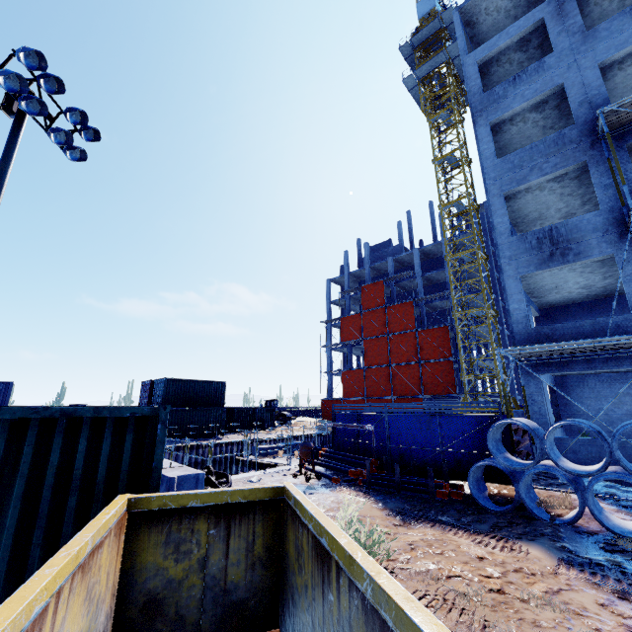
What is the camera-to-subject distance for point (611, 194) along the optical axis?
11523 mm

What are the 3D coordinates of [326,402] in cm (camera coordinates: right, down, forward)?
(152, 1271, 4647)

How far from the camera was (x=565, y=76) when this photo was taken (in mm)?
13367

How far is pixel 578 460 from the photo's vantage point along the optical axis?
1069 centimetres

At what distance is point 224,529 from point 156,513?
2.50 ft

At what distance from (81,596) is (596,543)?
28.7 feet

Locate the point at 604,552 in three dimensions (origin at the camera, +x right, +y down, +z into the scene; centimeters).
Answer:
(551, 451, 602)

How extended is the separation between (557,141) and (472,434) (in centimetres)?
1245

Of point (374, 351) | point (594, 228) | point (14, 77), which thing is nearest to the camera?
point (14, 77)

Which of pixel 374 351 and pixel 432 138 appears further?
pixel 374 351

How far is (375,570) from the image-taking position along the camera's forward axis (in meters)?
1.77

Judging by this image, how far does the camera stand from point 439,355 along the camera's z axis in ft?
120

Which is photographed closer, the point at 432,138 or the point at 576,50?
the point at 576,50

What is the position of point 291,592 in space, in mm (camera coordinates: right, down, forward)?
(-239, 2724, 3119)

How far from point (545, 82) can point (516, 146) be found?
3677 millimetres

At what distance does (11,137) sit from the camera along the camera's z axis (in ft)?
28.3

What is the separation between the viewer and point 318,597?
2426 mm

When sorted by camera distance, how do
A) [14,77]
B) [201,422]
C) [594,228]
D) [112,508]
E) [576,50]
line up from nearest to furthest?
[112,508], [14,77], [594,228], [576,50], [201,422]

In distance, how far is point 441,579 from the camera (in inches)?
199

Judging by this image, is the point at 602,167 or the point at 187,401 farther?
the point at 187,401

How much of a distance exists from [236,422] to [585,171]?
32.7 metres

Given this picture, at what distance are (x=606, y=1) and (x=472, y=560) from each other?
23090 millimetres

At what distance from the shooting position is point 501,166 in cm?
1442
